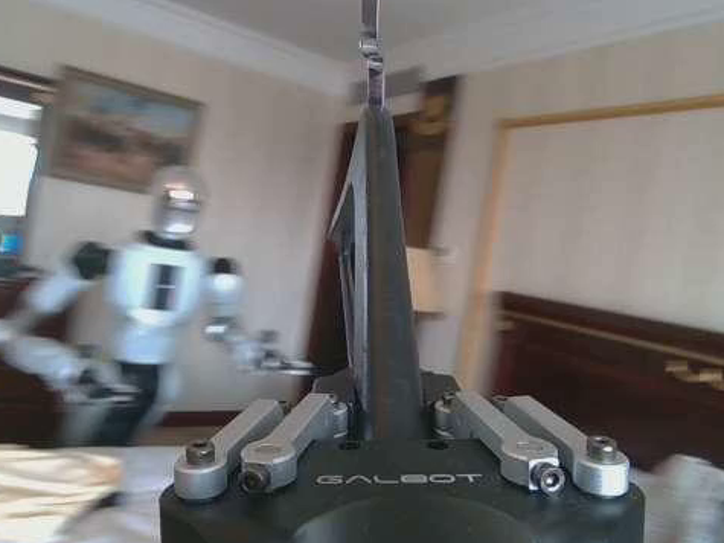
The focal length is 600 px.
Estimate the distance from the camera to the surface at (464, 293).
The surface at (464, 293) sits about 9.9 ft away.
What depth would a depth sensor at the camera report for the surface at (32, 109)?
I'd say 10.0 ft.
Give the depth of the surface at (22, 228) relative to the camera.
Roughly 10.1 ft from the viewpoint.
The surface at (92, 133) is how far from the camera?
The depth is 10.6 ft.
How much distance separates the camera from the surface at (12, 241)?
Somewhere near 10.0 ft.
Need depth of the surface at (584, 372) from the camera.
7.7 ft.
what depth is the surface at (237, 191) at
About 12.3 ft.
